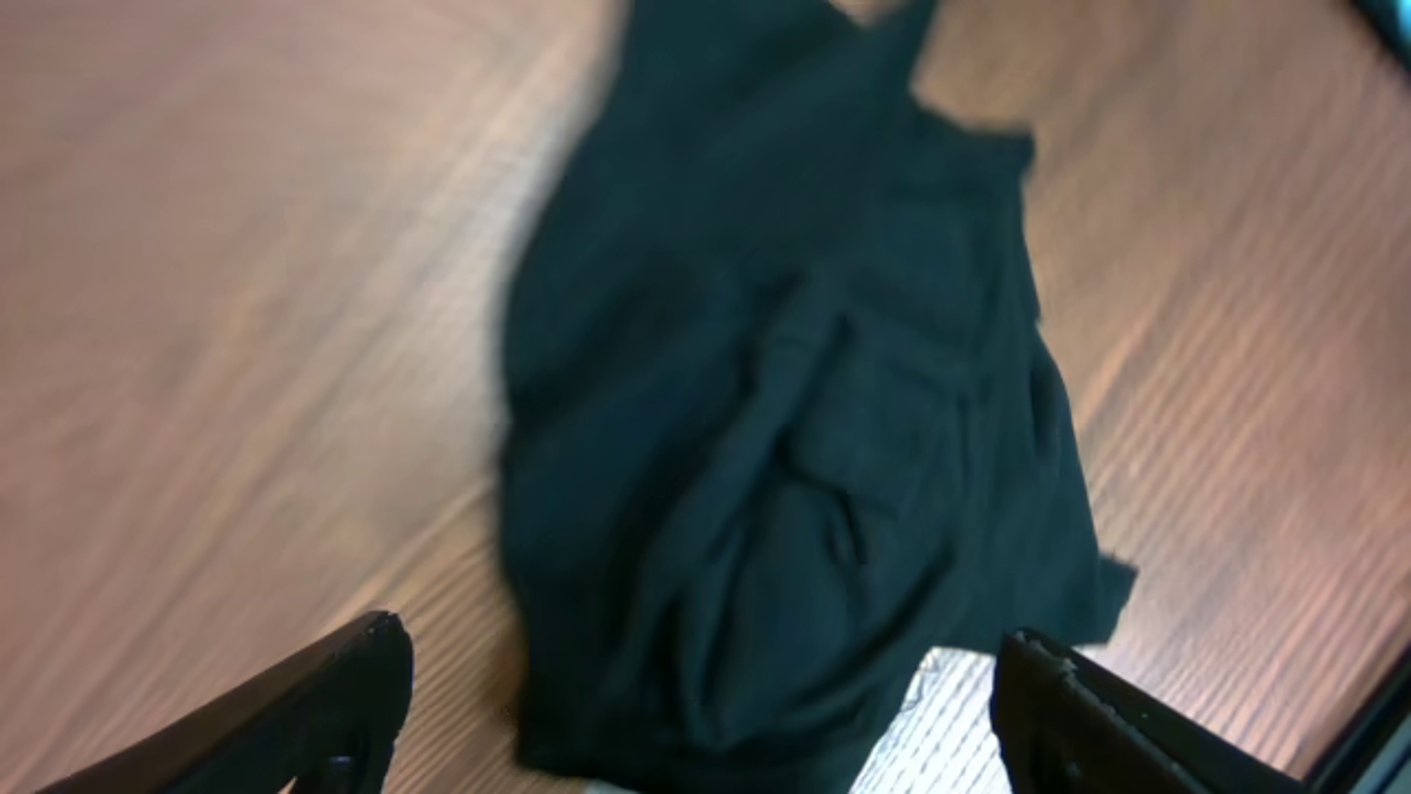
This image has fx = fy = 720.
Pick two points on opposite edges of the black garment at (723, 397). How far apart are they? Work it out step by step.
Actual size ≈ 23.2 cm
Opposite edges: (510, 397), (1065, 397)
Size in the image = 1065 − 510 = 555 px
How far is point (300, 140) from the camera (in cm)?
28.8
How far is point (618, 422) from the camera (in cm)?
26.0
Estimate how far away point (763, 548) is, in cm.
26.3
